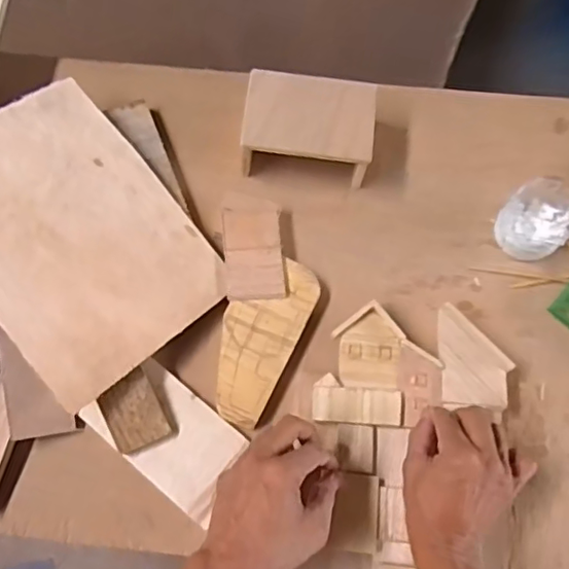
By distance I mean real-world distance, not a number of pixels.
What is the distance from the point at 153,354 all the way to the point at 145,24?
596 mm

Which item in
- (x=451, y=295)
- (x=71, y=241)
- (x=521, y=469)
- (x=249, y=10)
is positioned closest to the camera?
(x=521, y=469)

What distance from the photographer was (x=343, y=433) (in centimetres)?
55.3

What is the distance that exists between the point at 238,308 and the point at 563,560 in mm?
380

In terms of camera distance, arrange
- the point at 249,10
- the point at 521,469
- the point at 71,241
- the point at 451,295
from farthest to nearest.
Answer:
1. the point at 249,10
2. the point at 451,295
3. the point at 71,241
4. the point at 521,469

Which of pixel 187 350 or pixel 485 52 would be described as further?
pixel 485 52

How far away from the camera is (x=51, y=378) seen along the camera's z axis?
1.683 feet

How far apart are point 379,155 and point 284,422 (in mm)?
327

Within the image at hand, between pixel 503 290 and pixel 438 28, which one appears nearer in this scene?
pixel 503 290

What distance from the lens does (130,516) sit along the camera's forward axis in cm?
54.3

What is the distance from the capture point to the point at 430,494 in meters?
0.481

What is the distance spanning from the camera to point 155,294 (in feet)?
1.890

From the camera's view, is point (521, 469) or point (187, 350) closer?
point (521, 469)

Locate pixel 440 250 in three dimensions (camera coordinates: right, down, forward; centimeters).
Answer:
(16.4, -3.4, 65.1)

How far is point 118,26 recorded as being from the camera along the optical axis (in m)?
0.939

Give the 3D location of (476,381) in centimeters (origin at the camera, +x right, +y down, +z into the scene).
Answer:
(17.9, 9.2, 57.3)

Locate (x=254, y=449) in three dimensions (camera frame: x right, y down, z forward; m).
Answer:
(-0.024, 0.131, 0.467)

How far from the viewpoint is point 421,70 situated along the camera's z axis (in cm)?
93.7

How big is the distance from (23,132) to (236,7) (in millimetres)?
419

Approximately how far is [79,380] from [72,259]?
11.8 centimetres

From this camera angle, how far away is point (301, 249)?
63.5 cm

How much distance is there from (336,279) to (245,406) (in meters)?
0.166

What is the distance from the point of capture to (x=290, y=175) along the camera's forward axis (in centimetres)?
65.9
